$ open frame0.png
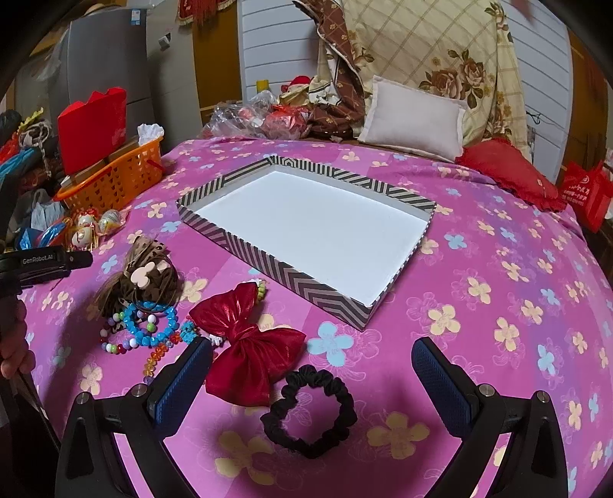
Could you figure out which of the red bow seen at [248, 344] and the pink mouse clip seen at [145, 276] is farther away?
The pink mouse clip is farther.
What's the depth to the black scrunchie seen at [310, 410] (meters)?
Depth: 0.15 m.
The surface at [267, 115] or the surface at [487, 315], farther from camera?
The more distant is the surface at [267, 115].
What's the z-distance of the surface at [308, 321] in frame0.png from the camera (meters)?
0.21 m.
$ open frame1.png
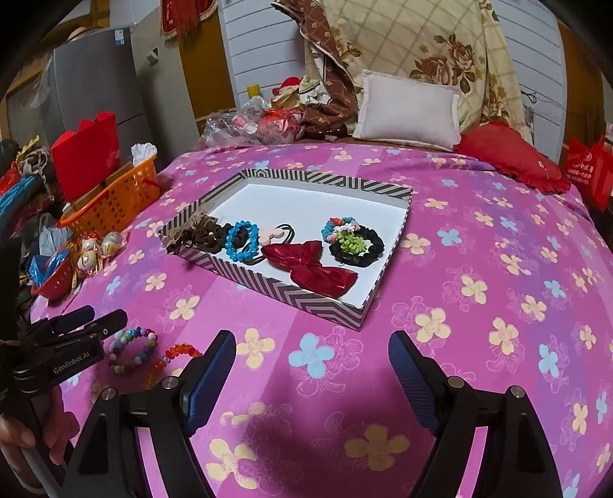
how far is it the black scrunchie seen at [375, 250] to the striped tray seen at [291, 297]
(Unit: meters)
Close to 0.11 m.
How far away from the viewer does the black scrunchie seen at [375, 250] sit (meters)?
It's about 0.25 m away.
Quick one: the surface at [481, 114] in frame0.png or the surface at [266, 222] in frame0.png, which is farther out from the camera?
The surface at [481, 114] in frame0.png is further.
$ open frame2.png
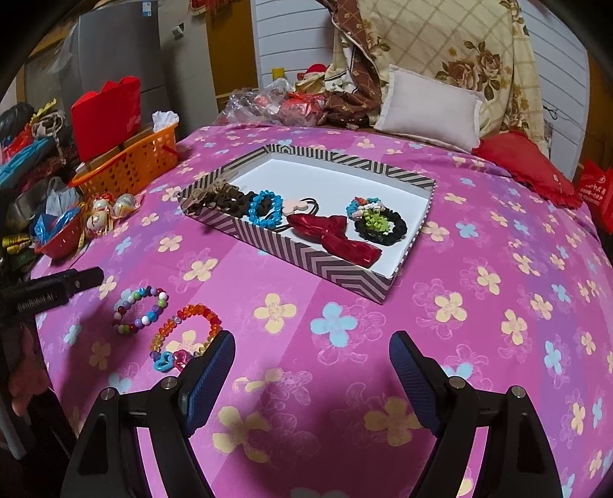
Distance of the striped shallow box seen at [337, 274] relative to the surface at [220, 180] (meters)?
They're about 0.25 m apart.
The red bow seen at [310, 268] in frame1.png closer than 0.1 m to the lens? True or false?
False.
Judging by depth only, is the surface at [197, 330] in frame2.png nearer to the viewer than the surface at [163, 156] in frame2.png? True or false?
True.
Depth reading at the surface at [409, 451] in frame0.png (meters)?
About 0.12 m from the camera.
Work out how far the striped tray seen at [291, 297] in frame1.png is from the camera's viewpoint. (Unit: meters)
It's 0.22 m away.
